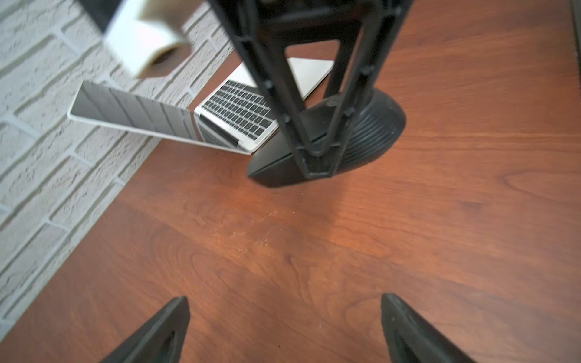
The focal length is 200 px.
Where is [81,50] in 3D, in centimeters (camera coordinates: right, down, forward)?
(-42.7, -26.2, 42.3)

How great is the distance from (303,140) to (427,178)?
0.158 m

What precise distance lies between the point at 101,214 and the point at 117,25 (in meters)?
0.558

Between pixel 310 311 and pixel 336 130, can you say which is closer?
pixel 336 130

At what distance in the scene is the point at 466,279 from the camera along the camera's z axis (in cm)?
14.9

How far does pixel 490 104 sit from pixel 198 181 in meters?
0.407

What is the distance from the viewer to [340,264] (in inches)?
7.51

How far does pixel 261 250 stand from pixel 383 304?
161 millimetres

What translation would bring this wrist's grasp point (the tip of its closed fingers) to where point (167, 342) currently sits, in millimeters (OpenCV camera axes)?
(-45, 5, -19)

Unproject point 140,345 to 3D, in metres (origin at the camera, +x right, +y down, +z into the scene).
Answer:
(-0.045, 0.046, 0.062)

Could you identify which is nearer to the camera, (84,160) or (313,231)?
(313,231)

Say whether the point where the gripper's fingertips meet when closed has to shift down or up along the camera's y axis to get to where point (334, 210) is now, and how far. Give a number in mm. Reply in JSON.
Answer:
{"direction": "up", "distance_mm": 23}

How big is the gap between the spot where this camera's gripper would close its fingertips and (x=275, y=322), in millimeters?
118

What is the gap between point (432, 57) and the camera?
0.905ft

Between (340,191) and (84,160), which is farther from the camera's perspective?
(84,160)

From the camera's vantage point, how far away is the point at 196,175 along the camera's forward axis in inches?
14.90

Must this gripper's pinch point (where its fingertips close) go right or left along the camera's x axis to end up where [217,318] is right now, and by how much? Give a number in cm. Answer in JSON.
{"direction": "left", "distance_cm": 7.4}

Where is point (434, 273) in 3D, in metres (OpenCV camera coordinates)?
(0.115, 0.066, 0.158)

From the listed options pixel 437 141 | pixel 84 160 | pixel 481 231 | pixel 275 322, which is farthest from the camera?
pixel 84 160

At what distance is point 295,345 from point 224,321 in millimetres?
79

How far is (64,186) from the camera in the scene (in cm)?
42.8

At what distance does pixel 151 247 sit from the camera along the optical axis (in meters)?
0.328

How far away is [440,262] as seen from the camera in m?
0.161

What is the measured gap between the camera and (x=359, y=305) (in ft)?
0.552

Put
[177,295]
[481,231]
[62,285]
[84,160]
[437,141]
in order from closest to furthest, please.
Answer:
1. [481,231]
2. [437,141]
3. [177,295]
4. [62,285]
5. [84,160]

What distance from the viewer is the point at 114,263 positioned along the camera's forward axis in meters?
0.354

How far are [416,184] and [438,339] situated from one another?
16.0cm
